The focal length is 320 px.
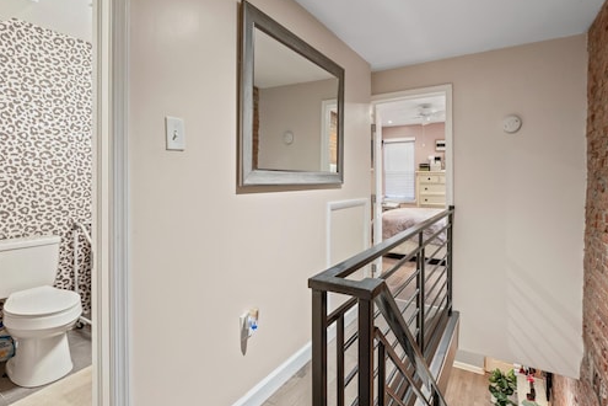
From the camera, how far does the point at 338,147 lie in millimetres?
2479

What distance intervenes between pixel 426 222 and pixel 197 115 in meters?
1.48

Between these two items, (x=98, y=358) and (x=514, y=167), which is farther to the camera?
(x=514, y=167)

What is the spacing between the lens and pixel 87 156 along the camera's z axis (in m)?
2.77

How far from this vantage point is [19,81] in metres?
2.33

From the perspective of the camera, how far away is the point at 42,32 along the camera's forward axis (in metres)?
2.42

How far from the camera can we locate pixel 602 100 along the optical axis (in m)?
2.00

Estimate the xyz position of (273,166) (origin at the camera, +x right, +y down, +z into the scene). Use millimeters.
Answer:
(-177, -216, 1853)

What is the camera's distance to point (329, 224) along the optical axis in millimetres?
2407

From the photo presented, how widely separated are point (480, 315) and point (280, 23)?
2.80 meters

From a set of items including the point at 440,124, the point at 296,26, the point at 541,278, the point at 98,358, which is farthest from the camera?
the point at 440,124

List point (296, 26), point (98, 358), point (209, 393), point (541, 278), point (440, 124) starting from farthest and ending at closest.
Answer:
1. point (440, 124)
2. point (541, 278)
3. point (296, 26)
4. point (209, 393)
5. point (98, 358)

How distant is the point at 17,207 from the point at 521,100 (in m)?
3.99

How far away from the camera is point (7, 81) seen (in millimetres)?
2268

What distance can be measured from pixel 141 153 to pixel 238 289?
822 mm

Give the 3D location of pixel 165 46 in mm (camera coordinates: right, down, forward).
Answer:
(-544, -618, 1228)

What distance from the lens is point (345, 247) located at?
2665 millimetres

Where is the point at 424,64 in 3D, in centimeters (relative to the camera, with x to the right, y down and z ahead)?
(115, -132, 295)

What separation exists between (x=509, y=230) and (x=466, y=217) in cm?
34

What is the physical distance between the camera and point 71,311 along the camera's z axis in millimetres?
2108

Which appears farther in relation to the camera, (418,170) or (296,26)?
(418,170)

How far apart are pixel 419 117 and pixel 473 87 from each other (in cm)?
406

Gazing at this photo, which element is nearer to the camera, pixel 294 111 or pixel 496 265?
pixel 294 111
